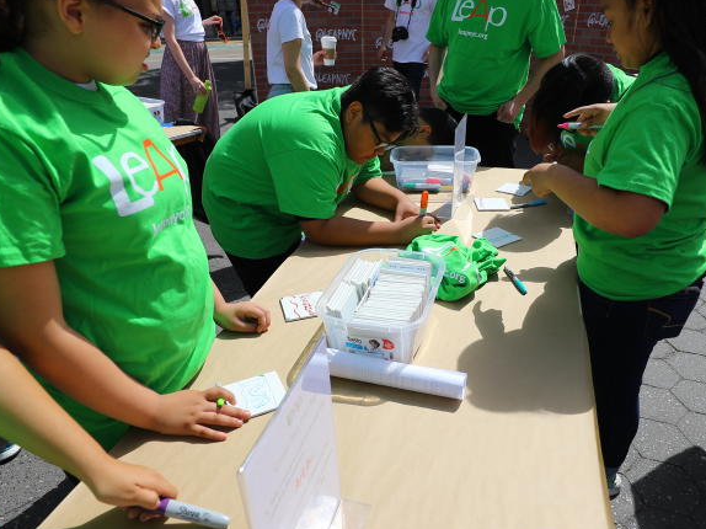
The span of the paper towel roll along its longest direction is 24.3 cm.
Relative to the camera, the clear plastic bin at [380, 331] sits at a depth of 116.2 cm.
